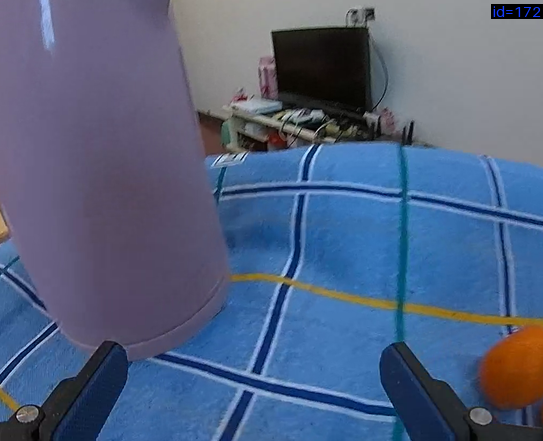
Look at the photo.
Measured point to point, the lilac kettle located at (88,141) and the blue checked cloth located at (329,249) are seventeen centimetres apart.
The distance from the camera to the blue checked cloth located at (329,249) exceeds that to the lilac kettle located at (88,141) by eleven centimetres.
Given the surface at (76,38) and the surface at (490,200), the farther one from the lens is the surface at (490,200).
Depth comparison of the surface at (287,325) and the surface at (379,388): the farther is the surface at (287,325).
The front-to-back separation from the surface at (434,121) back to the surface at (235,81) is one hundred fifty-two centimetres.
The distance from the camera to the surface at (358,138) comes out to one hundred forty-two centimetres.
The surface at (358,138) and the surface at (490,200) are one hundred twenty-eight centimetres apart.
